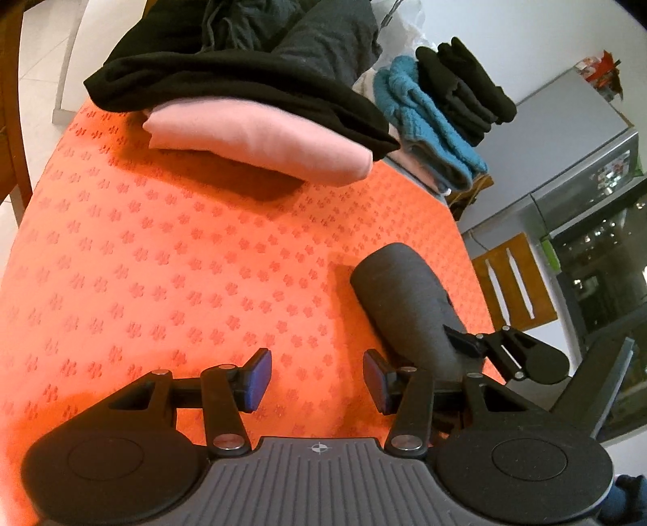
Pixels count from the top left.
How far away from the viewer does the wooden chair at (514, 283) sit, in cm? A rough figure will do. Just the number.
110
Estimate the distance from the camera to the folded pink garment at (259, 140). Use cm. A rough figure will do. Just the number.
21
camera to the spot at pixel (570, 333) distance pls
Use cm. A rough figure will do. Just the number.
128
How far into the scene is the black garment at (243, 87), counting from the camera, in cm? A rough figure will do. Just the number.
20
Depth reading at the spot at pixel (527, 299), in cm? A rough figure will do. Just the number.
107
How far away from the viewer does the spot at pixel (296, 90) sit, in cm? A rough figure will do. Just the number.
23
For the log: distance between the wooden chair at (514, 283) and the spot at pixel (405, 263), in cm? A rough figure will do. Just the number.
111
